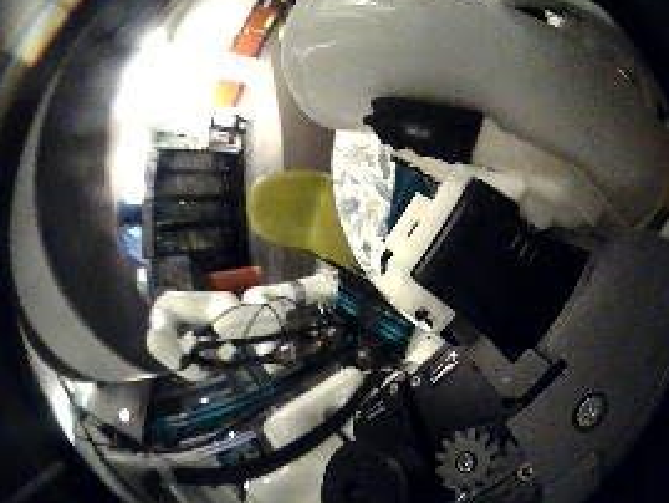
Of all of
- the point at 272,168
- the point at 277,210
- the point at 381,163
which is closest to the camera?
the point at 381,163

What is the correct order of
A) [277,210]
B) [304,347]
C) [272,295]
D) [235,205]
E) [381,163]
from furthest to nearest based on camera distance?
1. [235,205]
2. [277,210]
3. [304,347]
4. [272,295]
5. [381,163]

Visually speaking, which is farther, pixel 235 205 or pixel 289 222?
pixel 235 205

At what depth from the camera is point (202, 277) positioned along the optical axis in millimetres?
3033

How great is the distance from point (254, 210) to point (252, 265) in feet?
8.85

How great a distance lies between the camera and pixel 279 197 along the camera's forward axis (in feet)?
3.26

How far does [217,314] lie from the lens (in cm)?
44.1

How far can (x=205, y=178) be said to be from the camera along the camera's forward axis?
2890 millimetres

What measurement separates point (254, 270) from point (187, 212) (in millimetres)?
1556

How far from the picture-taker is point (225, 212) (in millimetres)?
3203

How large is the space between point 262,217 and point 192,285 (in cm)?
296.6

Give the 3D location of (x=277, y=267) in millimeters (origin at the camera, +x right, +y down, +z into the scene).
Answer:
(-806, 230, 2644)

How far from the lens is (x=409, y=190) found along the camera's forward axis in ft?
1.00

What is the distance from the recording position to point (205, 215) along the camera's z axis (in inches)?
117.22

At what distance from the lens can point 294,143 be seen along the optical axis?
214.4 cm

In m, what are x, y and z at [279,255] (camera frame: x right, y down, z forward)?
(-0.741, 0.054, 2.547)

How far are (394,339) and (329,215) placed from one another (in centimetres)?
76.3

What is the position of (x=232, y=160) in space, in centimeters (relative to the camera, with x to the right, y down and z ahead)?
(-195.8, -167.4, 314.6)

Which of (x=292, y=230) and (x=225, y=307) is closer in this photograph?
(x=225, y=307)

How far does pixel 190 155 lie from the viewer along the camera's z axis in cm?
265.3

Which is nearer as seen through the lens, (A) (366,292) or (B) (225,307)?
(B) (225,307)

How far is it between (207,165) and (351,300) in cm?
364.6

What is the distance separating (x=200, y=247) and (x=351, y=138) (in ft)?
11.39
